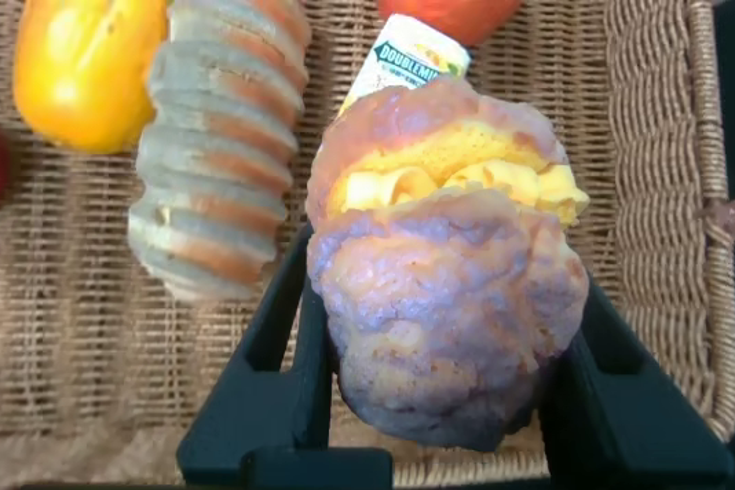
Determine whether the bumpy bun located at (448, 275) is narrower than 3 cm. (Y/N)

N

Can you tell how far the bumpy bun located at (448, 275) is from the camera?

7.4 cm

